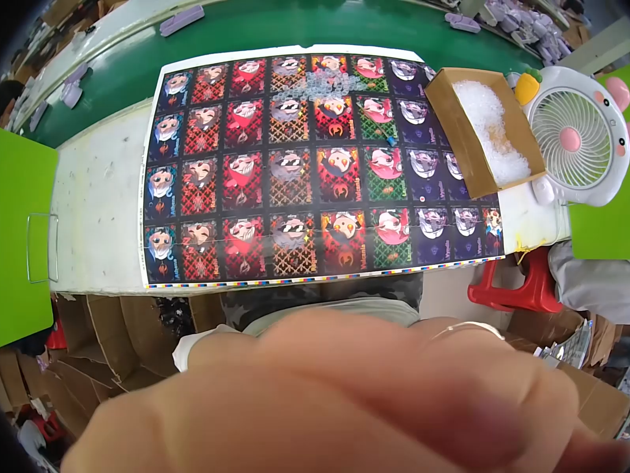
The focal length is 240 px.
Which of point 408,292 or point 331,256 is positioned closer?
point 331,256

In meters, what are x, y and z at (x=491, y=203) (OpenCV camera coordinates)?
(0.294, -0.057, 0.324)

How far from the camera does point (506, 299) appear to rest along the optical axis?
0.82m

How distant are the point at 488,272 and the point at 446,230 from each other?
87.9 centimetres

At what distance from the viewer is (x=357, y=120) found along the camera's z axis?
323mm

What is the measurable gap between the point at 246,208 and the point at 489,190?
34.4cm

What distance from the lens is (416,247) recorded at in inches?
12.53

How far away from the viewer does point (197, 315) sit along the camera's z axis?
46.9 cm

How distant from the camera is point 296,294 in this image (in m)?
0.45

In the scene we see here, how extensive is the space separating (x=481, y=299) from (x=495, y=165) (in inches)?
38.29

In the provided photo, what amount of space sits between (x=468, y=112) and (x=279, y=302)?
468 mm

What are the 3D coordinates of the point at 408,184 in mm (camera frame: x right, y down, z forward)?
(134, -76, 324)

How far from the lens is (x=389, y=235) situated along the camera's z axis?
1.032 ft

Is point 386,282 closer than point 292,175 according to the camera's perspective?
No

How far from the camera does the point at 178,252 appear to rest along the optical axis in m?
0.31

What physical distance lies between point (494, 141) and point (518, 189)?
101 millimetres

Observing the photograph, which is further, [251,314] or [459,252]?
[251,314]

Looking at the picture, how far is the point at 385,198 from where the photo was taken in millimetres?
319

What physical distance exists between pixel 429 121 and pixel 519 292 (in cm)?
90.0

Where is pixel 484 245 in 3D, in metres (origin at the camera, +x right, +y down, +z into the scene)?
(0.274, 0.013, 0.322)

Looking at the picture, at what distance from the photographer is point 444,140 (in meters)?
0.33
